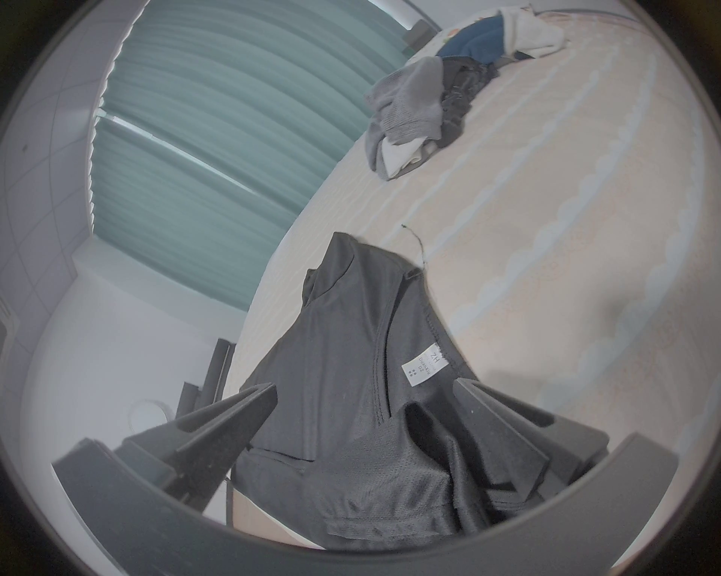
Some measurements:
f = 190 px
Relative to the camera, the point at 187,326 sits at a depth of 6ft.
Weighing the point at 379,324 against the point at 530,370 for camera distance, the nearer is the point at 530,370.
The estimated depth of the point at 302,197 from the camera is 5ft.
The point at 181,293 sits 6ft from the camera.
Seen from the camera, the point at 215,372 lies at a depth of 6ft.
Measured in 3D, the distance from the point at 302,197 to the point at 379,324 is 5ft.
